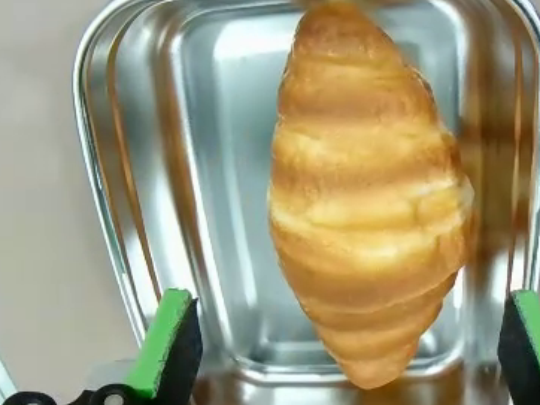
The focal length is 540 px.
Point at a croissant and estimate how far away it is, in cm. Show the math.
Location: (363, 186)
Opposite edges: (269, 191), (472, 200)
Size in the image = √((472 - 269)² + (200 - 191)²) = 203 px
Real size ≈ 6.4 cm
Depth = focal length · real size / size in the image = 540 · 6.4 / 203 = 17.0 cm
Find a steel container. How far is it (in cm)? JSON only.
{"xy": [117, 124], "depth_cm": 15.0}
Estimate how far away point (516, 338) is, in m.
0.12
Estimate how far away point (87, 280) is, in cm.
22.4
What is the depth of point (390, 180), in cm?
15.6
